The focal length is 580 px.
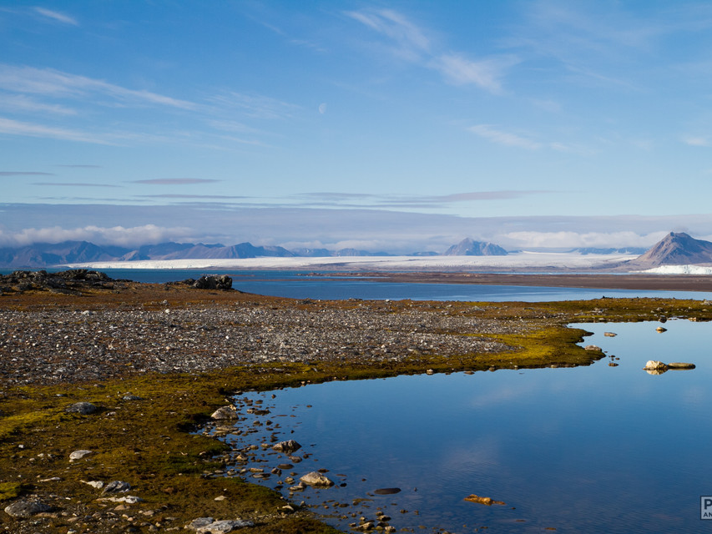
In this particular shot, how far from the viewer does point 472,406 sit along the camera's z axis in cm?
2637

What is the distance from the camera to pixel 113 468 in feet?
53.3

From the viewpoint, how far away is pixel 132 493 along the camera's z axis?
14.5 m

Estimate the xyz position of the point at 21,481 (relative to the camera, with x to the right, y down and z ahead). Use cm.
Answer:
(-844, 544, 1486)

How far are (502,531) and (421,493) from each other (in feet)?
9.08

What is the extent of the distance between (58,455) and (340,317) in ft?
146

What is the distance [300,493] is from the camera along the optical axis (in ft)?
50.1

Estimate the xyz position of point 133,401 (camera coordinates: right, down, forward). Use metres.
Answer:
(-8.98, 5.47, 23.74)

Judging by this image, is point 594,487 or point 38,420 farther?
point 38,420

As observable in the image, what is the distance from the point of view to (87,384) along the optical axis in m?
26.6

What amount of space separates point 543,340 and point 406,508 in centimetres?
3576

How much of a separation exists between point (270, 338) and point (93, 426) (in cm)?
2243

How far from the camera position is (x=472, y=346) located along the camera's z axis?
42.3 m

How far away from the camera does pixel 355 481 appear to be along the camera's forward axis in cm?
1638

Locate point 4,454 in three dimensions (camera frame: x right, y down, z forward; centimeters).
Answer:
(-1010, 540, 1693)

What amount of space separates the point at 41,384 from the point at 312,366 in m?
13.5

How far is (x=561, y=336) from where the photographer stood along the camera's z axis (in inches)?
1981

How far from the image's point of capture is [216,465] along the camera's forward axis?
674 inches

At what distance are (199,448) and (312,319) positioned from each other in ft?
128

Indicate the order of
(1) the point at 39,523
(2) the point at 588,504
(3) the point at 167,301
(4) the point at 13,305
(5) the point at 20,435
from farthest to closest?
1. (3) the point at 167,301
2. (4) the point at 13,305
3. (5) the point at 20,435
4. (2) the point at 588,504
5. (1) the point at 39,523

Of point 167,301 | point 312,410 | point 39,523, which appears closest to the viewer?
point 39,523

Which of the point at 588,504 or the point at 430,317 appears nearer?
the point at 588,504

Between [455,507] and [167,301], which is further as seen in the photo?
[167,301]
